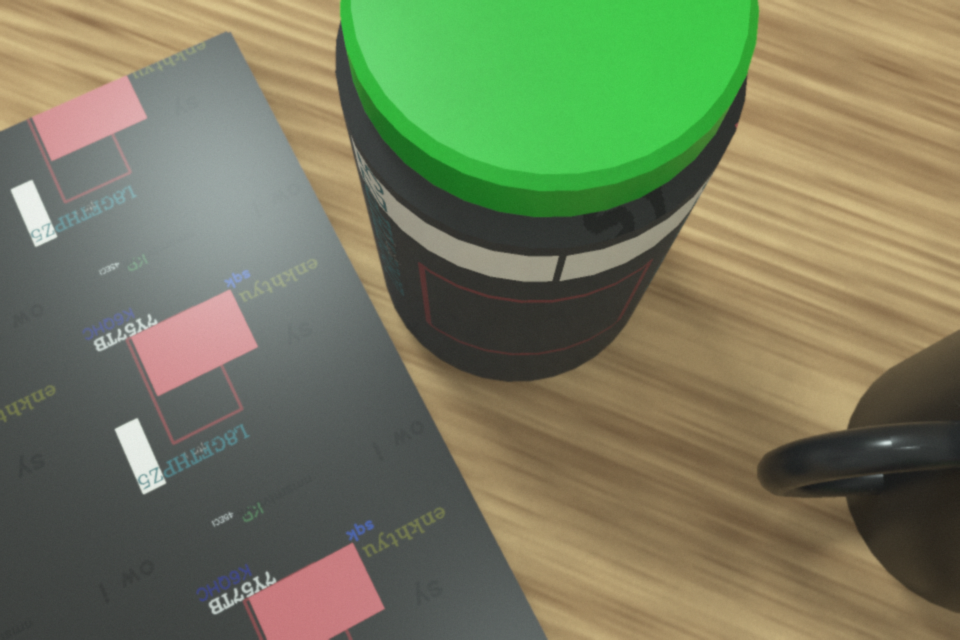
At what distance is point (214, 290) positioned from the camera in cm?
27.9

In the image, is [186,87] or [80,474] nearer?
[80,474]

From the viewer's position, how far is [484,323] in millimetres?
225

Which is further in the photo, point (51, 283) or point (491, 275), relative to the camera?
point (51, 283)

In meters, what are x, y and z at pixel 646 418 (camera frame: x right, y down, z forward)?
(0.047, 0.028, 0.282)

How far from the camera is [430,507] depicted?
26.3 cm

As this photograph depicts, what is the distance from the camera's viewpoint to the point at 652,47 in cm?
16.3

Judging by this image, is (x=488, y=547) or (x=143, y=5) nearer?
(x=488, y=547)

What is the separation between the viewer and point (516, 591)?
25.8 cm

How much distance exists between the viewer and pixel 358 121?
0.178 m

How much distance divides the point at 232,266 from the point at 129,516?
7.3cm

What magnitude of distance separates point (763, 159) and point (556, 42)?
0.160 metres

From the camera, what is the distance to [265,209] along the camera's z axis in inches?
11.25

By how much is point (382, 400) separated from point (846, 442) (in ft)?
0.397

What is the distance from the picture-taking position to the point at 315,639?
0.254m

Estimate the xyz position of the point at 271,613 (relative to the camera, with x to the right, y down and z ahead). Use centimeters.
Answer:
(-5.3, 7.5, 25.6)

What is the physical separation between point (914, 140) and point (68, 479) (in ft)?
0.868
